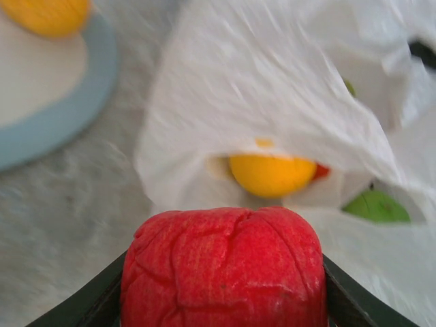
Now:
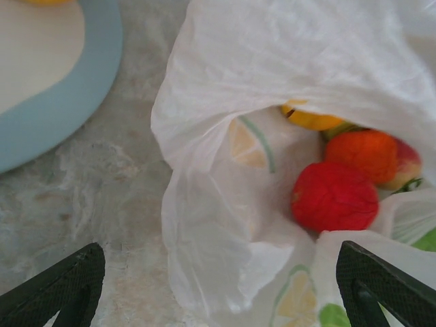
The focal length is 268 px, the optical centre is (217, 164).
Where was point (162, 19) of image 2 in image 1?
[150, 44]
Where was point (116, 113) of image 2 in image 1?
[112, 119]
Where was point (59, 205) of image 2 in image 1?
[65, 190]
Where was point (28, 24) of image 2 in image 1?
[42, 53]
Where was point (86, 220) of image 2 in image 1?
[87, 202]
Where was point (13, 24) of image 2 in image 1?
[32, 53]
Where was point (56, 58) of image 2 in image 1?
[64, 77]
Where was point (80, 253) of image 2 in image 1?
on the gripper
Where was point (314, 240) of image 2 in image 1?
hidden
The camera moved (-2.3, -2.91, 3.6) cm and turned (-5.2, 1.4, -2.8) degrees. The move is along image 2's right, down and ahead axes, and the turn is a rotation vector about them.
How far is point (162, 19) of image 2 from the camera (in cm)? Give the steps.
In image 1: (150, 44)
Lens distortion: small
Corrected for the turn = (150, 44) rotated by (5.2, -1.4, 2.8) degrees = (147, 9)
Parallax in x = 147 − 162 = -15 px
Pixels from centre = 147 − 217 = -70 px
Depth = (focal length × move right − pixels from centre × move ahead) ÷ parallax = (268 × (-2.3) − (-70) × 3.6) ÷ (-15) = (-616.4 − (-252)) ÷ (-15) = -364.4 ÷ (-15) = 24.3 cm
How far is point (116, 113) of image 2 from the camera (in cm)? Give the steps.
In image 1: (112, 119)
Lens distortion: small
Corrected for the turn = (112, 119) rotated by (5.2, -1.4, 2.8) degrees = (105, 88)
Parallax in y = 88 − 113 = -25 px
Pixels from centre = 88 − 164 = -76 px
Depth = (focal length × move down − pixels from centre × move ahead) ÷ parallax = (268 × (-2.91) − (-76) × 3.6) ÷ (-25) = (-779.88 − (-273.6)) ÷ (-25) = -506.28 ÷ (-25) = 20.3 cm
